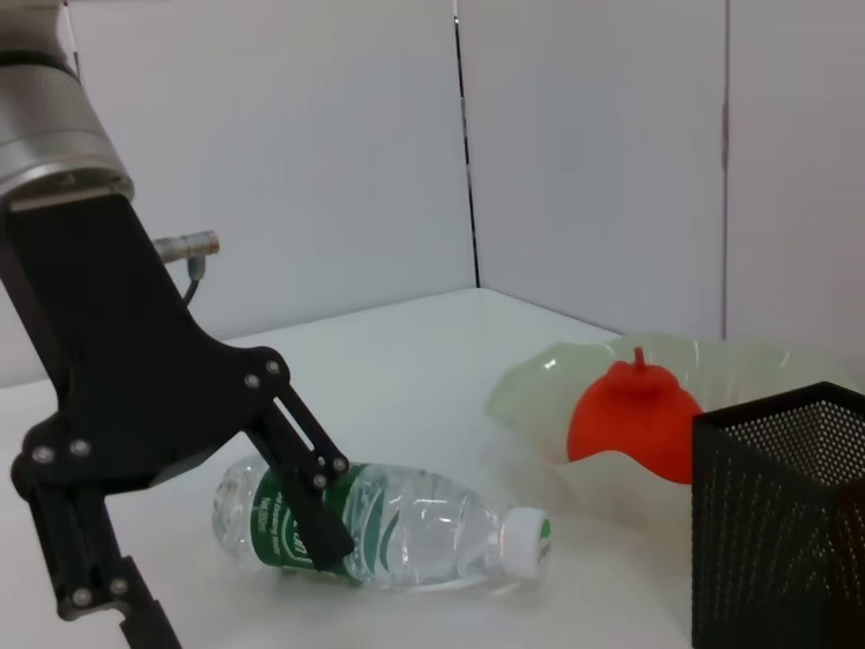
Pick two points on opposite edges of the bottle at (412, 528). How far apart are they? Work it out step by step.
Actual span ≈ 18.1 cm
Edges: (211, 511), (549, 541)
Span in the image = √((549 - 211)² + (541 - 511)²) = 339 px
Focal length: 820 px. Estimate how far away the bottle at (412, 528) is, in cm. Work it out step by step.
Depth = focal length × actual span / span in the image = 820 × 18.1 / 339 = 43.8 cm
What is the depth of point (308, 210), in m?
0.910
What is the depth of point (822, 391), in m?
0.353
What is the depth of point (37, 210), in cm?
27.9
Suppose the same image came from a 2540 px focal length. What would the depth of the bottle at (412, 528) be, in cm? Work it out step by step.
Depth = focal length × actual span / span in the image = 2540 × 18.1 / 339 = 135.6 cm
